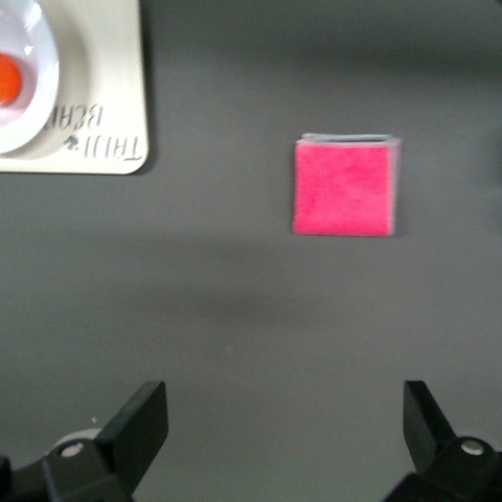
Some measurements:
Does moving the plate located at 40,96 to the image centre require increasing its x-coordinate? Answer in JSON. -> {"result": "yes"}
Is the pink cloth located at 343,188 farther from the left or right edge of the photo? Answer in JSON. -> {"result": "left"}
